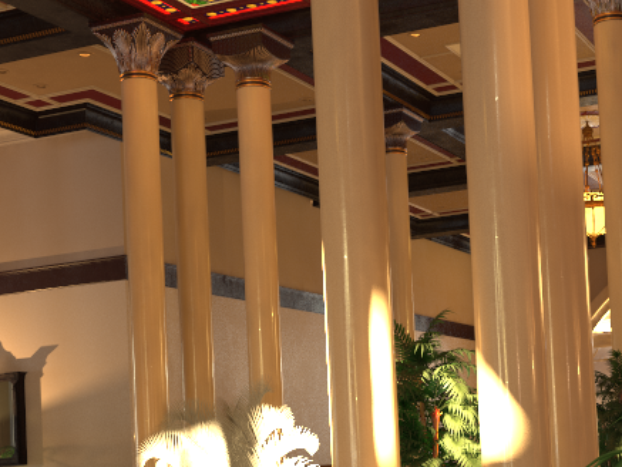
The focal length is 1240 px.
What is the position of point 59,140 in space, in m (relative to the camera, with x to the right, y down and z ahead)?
(-3.42, -1.23, 18.43)

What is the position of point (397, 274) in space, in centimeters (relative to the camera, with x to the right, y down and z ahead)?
(114, 52, 1630)

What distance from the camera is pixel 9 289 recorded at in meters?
18.5

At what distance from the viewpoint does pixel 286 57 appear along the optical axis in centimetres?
1393

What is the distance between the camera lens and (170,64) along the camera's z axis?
14.0 metres

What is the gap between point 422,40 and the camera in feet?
49.1

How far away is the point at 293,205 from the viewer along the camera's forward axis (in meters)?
21.9

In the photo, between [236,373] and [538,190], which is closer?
[538,190]

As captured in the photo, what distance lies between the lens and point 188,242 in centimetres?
1375

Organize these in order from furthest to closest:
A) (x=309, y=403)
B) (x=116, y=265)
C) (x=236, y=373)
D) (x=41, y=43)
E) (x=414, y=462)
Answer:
(x=309, y=403)
(x=236, y=373)
(x=116, y=265)
(x=41, y=43)
(x=414, y=462)

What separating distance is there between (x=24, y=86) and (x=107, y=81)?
3.27 ft

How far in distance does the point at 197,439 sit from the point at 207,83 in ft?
13.0

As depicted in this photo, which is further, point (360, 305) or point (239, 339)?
point (239, 339)

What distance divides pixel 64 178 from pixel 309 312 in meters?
5.31

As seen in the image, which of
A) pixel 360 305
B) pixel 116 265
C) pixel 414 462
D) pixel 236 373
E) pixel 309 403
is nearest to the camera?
pixel 360 305

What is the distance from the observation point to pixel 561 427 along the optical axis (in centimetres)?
654

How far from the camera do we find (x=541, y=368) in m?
5.92

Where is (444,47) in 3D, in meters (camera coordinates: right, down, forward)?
(1.59, -2.22, 15.22)

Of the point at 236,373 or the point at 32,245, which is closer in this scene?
the point at 32,245

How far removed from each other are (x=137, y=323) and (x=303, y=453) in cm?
878

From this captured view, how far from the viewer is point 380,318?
6354 millimetres

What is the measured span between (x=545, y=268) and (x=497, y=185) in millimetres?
879

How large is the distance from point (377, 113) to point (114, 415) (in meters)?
11.6
